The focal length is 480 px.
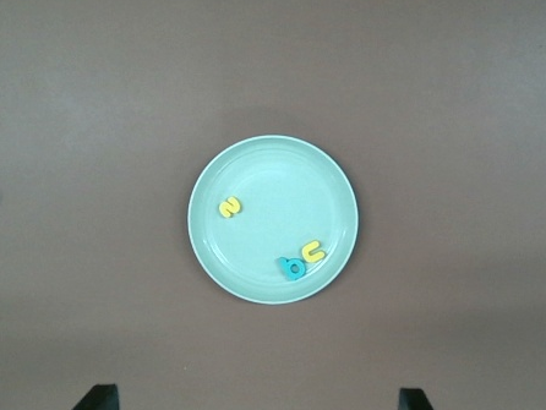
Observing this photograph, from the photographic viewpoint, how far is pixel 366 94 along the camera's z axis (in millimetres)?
562

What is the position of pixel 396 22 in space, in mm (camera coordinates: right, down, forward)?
(144, -212, 553)

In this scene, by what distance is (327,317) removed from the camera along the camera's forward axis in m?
0.59

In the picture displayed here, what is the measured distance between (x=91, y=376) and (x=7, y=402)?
0.12 m

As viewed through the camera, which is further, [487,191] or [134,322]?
[134,322]

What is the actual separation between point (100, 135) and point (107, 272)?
169mm

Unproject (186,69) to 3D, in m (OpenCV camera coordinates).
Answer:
(-0.101, -0.160, 0.572)

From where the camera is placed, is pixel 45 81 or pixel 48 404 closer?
pixel 45 81

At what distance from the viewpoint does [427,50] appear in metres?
0.55

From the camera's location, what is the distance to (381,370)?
590 millimetres

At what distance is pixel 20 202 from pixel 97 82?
17.7 centimetres

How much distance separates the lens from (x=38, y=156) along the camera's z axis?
59.1cm

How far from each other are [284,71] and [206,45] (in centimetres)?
9.7

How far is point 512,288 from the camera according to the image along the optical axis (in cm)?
57.1

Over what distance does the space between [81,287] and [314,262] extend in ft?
0.97

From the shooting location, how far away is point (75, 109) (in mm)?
584

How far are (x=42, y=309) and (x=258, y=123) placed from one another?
36.3 centimetres

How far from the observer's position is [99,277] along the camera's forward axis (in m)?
0.60

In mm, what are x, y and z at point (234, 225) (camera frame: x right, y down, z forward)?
(-46, 26, 576)

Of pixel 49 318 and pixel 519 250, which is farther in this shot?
pixel 49 318

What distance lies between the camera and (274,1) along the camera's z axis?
560 millimetres
